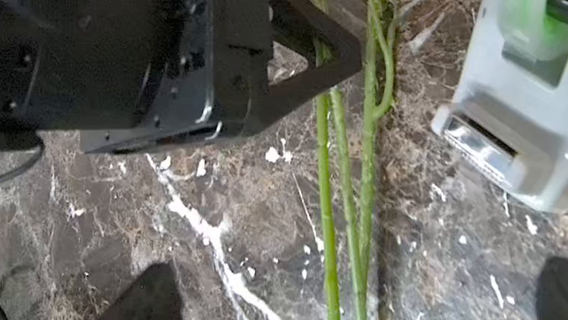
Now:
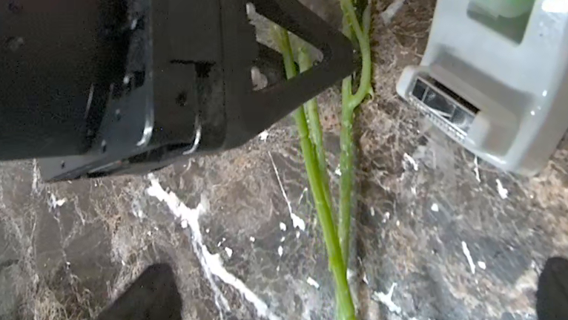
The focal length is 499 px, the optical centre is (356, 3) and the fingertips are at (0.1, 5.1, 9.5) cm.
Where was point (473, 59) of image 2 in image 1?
[509, 99]
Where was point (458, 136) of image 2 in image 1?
[488, 172]
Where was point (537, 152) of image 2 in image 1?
out of view
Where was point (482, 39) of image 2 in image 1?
[519, 81]
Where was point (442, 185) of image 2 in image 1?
[470, 218]
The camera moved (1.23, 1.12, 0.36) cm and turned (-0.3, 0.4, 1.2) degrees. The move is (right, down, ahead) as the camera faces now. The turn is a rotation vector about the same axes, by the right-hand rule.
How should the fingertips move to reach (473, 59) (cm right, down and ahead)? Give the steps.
Match in image 1: (509, 99)
Lens distortion: small, but non-square pixels can throw off triangulation
Estimated depth ≈ 17.7 cm
Right of the camera ≈ 4.2 cm
Down from the camera ≈ 1.8 cm
Offset = (right, down, depth) − fingertips = (4.2, 1.8, 17.7) − (0.1, 5.1, 9.5) = (4.1, -3.3, 8.2) cm
Between the fingers? no
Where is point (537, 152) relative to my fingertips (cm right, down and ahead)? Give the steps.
Match in image 1: out of view, so can't triangulate
Estimated depth ≈ 17.0 cm
Right of the camera ≈ 6.2 cm
Down from the camera ≈ 4.7 cm
Offset = (right, down, depth) − fingertips = (6.2, 4.7, 17.0) − (0.1, 5.1, 9.5) = (6.1, -0.4, 7.5) cm
Between the fingers? no
